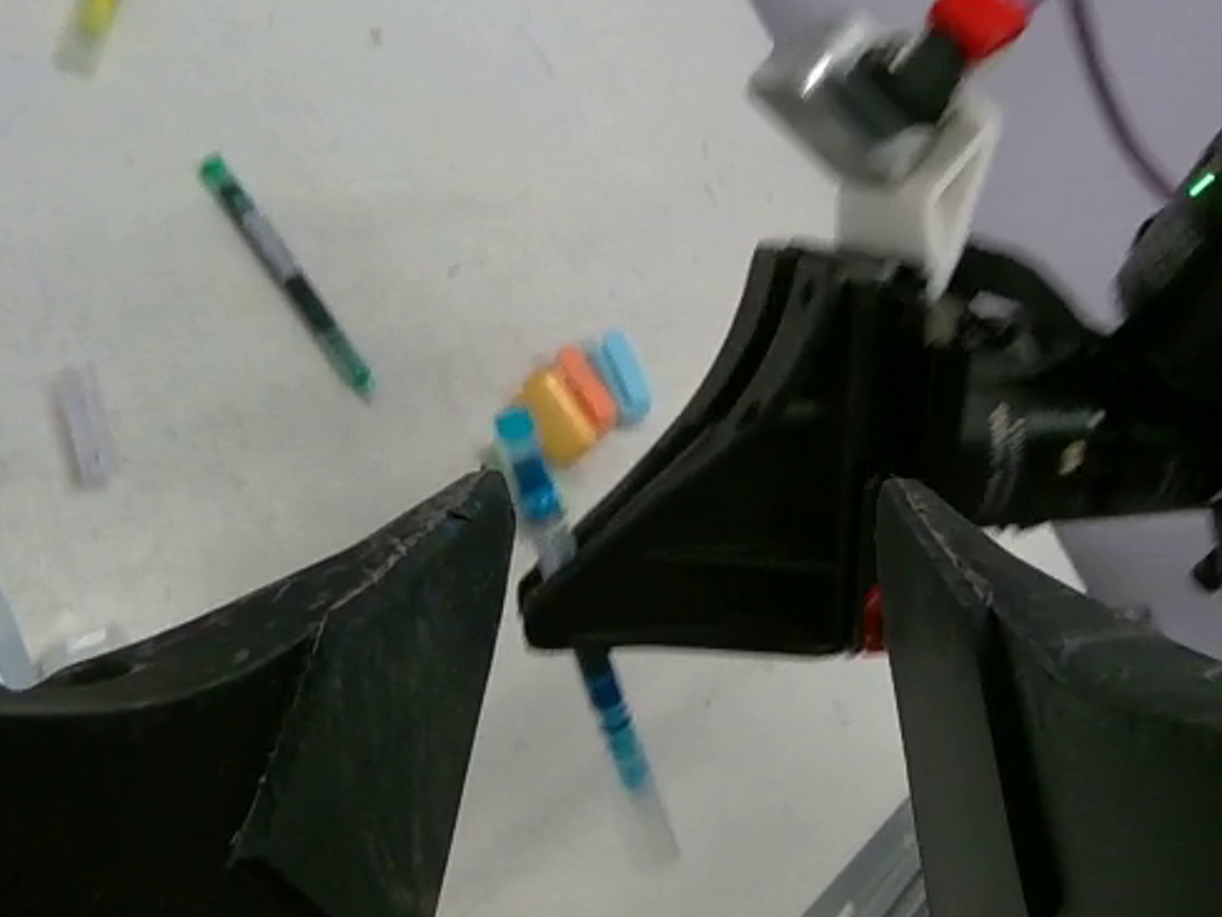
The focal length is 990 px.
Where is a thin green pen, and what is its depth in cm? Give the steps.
Position in the image: (224, 184)
Opposite edges: (206, 159), (371, 392)
Span in the image = √((371 - 206)² + (392 - 159)²) = 286 px
Actual span ≈ 11.8 cm
Distance from the camera = focal length × actual span / span in the image = 990 × 11.8 / 286 = 40.8 cm
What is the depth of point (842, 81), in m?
0.232
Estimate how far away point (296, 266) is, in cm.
40.8
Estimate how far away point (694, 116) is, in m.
0.676
